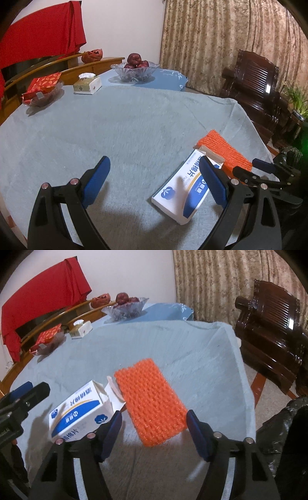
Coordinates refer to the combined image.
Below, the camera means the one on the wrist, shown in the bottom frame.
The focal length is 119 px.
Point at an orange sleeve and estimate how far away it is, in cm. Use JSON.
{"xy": [152, 402], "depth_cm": 14.6}
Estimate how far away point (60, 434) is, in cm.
10.6
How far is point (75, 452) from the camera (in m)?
0.052
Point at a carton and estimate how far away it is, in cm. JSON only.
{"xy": [80, 413], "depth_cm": 12.3}
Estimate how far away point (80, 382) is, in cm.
22.2
